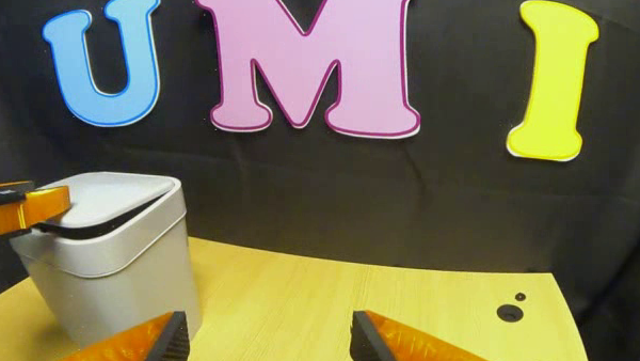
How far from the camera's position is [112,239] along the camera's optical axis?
287 millimetres

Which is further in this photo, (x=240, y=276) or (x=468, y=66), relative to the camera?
(x=240, y=276)

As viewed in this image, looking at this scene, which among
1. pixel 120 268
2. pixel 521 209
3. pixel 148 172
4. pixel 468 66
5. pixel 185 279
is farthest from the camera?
pixel 148 172

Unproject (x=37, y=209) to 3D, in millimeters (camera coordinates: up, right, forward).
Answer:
(-33, -267, 241)

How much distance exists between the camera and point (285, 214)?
661 mm

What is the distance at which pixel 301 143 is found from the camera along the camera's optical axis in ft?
1.92

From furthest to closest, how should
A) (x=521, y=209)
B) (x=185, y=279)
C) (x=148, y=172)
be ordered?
1. (x=148, y=172)
2. (x=521, y=209)
3. (x=185, y=279)

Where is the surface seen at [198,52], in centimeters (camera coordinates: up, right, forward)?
(26.0, -20.6, 53.5)

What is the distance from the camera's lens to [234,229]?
0.70 m

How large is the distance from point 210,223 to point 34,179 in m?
0.53

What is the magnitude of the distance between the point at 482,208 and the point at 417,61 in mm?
321

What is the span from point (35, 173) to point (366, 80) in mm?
854

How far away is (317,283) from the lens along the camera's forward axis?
63.6 centimetres

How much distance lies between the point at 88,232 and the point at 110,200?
0.223 feet

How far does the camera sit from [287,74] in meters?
0.53

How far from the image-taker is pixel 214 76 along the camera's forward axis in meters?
0.55

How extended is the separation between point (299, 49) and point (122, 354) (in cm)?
52.2

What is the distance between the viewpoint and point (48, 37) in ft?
1.71

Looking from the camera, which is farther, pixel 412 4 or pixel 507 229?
pixel 507 229

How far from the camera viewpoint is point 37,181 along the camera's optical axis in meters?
0.68

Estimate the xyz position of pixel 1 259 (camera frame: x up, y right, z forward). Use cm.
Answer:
(-25.6, -85.6, 59.8)

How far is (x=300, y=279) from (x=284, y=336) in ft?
0.53
